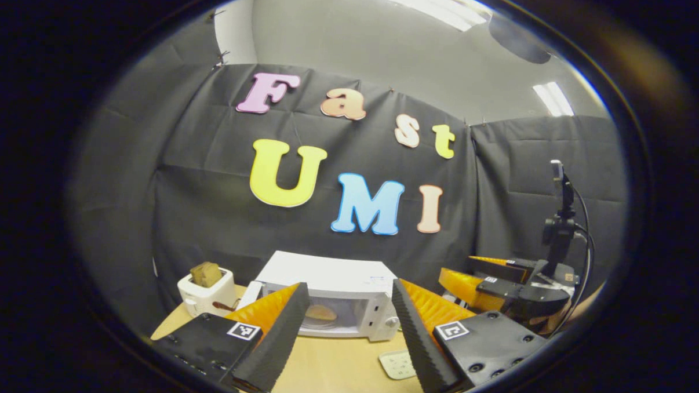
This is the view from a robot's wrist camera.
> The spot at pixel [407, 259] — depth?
95.4 centimeters.
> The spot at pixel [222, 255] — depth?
66.1 centimeters.
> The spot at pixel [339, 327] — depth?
49.6 centimeters.
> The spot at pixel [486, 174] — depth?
101.4 centimeters.
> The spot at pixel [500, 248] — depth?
79.4 centimeters.
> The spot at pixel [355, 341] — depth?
44.5 centimeters.
